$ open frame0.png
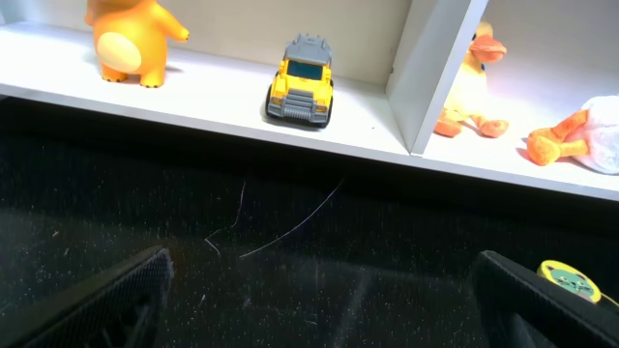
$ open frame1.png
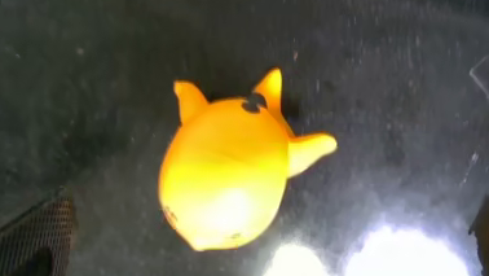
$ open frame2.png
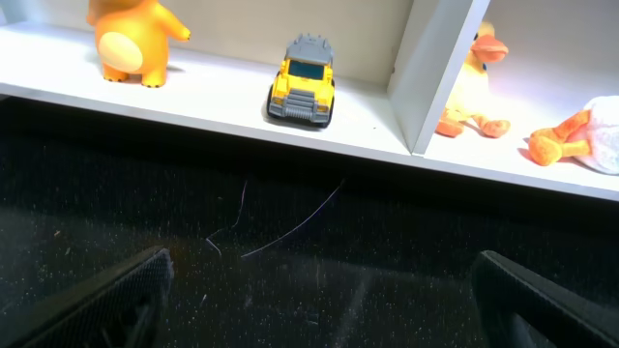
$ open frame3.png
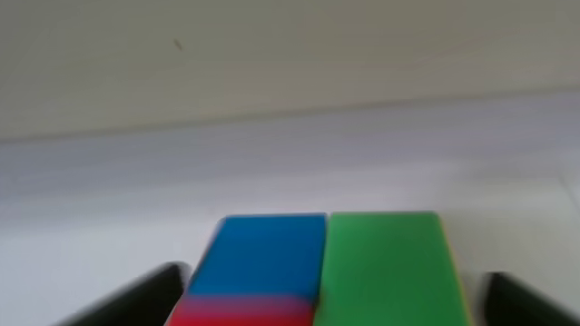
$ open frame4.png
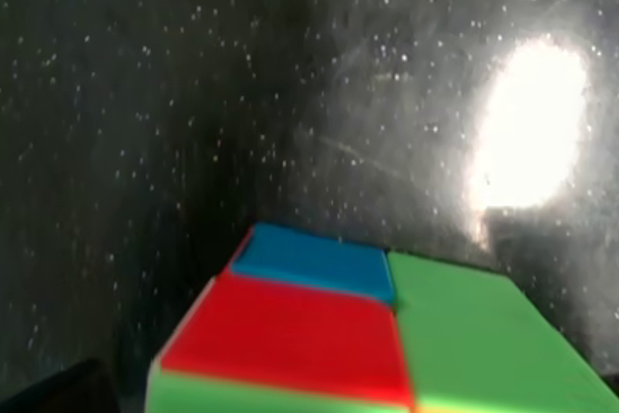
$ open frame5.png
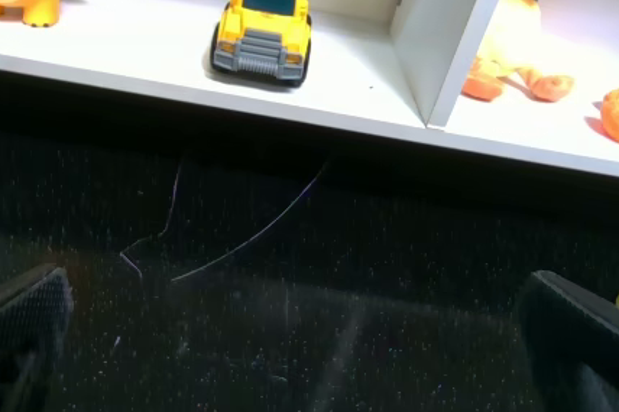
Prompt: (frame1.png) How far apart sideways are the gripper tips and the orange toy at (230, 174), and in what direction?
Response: Left: 13 mm.

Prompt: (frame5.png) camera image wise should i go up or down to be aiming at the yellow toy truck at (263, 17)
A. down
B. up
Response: B. up

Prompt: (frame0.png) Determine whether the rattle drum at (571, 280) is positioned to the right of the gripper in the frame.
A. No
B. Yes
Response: B. Yes

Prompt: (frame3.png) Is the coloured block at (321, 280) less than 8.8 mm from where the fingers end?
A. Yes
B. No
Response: B. No

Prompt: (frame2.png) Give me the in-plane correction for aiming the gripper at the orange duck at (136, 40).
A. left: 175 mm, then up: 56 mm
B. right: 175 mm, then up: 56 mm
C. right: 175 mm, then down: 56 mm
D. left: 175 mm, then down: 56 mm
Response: A. left: 175 mm, then up: 56 mm

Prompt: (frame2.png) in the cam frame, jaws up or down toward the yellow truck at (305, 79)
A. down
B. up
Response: B. up

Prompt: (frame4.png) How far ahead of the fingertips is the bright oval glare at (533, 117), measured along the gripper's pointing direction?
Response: 19 mm.

